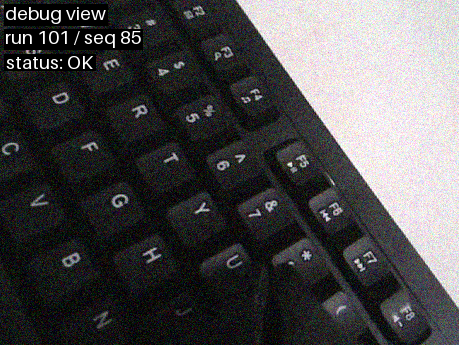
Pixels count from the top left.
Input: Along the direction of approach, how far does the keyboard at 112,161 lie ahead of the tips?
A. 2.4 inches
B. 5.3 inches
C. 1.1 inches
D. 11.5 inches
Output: C
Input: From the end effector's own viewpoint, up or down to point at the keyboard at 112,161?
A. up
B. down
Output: A
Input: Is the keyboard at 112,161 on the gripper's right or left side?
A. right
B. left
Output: B
